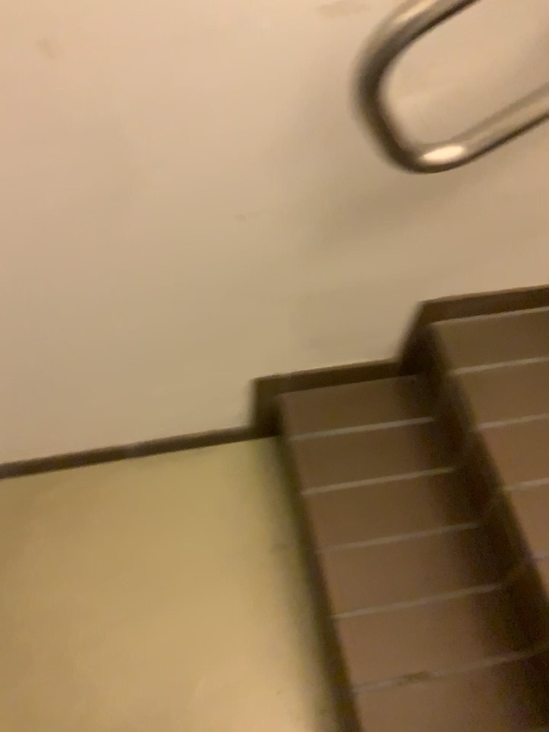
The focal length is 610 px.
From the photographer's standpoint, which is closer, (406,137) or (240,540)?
(406,137)

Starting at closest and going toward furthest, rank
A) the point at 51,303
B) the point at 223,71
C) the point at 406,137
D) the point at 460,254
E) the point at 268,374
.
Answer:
the point at 223,71, the point at 406,137, the point at 51,303, the point at 460,254, the point at 268,374

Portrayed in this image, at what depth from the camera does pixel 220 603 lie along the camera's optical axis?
45.6 inches

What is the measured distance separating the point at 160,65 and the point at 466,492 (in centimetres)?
82

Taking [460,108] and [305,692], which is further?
[305,692]

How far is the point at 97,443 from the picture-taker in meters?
1.23

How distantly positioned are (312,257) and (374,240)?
0.31 feet

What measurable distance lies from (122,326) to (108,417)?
0.92 feet

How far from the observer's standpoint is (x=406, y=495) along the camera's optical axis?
111 centimetres

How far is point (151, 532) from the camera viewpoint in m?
1.23

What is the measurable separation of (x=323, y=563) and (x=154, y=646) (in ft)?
1.15

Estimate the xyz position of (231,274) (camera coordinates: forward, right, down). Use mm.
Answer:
(907, -62, -124)

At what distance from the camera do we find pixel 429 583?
40.4 inches

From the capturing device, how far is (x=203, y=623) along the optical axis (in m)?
1.14

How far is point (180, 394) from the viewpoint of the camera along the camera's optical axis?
115 cm

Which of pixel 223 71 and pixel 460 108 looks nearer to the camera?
pixel 223 71

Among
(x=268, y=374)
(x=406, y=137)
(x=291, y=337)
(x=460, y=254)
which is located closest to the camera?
(x=406, y=137)

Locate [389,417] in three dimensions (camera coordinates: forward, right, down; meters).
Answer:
(1.20, 0.23, 0.12)

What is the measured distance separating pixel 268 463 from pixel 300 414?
0.62 ft

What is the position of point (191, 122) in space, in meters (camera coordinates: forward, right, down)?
(0.68, -0.09, -0.26)

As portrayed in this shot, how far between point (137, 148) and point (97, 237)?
0.48 ft

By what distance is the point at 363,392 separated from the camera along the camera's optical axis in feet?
4.00

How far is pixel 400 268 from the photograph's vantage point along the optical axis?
0.98m
